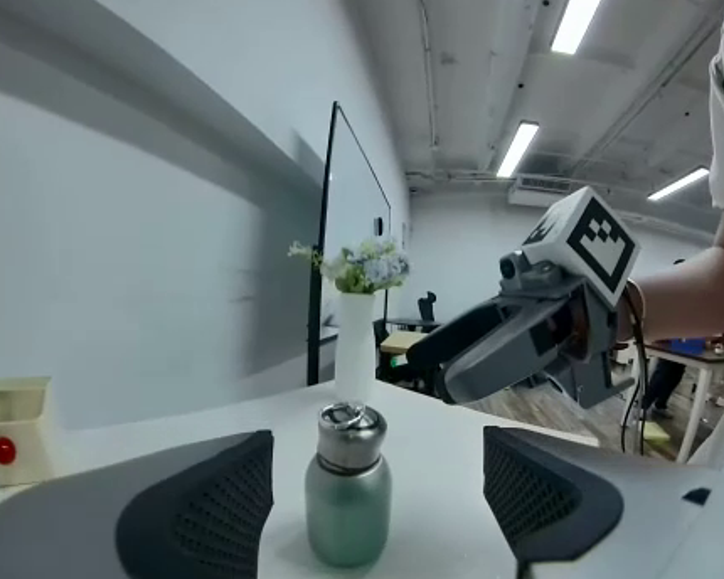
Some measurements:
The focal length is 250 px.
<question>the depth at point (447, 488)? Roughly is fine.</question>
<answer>The scene depth at point (447, 488) is 10 inches.</answer>
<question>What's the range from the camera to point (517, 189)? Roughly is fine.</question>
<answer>Point (517, 189) has a depth from the camera of 143 inches.</answer>
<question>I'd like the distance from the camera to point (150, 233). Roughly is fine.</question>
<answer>The depth of point (150, 233) is 23 inches.</answer>
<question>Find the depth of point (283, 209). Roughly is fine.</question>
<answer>From where the picture was taken, point (283, 209) is about 46 inches away.</answer>
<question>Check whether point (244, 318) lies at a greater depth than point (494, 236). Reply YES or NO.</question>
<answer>NO</answer>
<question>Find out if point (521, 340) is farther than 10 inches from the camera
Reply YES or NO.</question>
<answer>NO</answer>
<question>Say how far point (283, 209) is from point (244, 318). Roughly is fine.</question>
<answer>A string stretched from point (283, 209) to point (244, 318) would measure 21 inches.</answer>
